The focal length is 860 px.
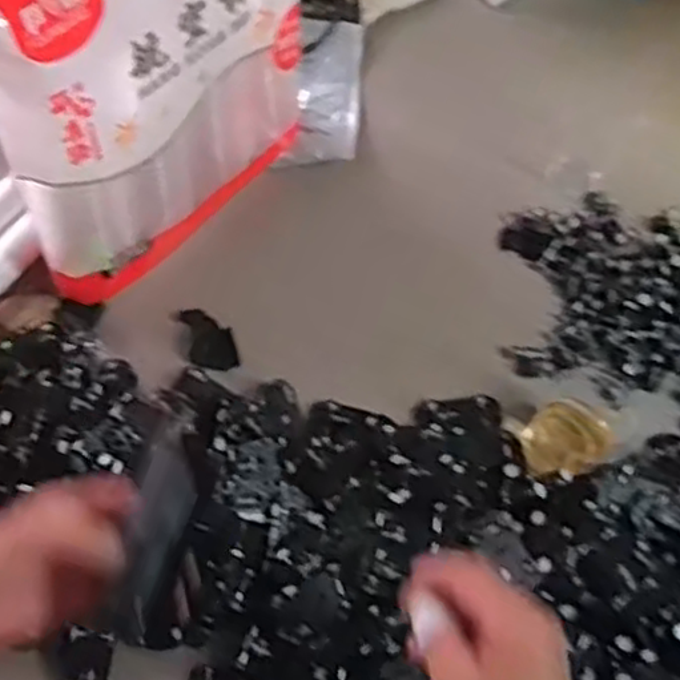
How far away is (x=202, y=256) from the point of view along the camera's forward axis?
73.5cm

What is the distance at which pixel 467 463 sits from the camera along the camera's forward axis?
0.66m

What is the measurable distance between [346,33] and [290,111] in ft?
0.44

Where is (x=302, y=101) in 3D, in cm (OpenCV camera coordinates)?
(-3.7, -21.7, 80.2)

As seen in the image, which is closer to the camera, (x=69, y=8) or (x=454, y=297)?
(x=69, y=8)

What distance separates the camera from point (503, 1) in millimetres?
901

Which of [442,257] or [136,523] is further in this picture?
[442,257]

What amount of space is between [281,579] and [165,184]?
313mm

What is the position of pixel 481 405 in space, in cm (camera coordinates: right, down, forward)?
(10.7, 5.2, 70.2)

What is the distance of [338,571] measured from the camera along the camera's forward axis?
22.92 inches

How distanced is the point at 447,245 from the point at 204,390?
0.858 ft

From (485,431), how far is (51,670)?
1.204 ft

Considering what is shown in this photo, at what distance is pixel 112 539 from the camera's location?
45.3 cm

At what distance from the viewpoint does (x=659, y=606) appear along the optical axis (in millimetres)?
592

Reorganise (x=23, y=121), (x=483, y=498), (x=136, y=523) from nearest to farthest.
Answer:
(x=136, y=523), (x=23, y=121), (x=483, y=498)

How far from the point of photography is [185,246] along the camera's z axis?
0.73 meters

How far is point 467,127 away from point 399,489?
1.162ft

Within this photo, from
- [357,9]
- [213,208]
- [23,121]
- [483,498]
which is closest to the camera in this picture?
[23,121]

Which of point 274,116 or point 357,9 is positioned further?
point 357,9

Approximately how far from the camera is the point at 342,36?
0.84 meters

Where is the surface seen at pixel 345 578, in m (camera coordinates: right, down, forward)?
(0.002, 0.162, 0.586)

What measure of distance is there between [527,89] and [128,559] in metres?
0.56

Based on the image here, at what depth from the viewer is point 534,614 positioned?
0.43 metres
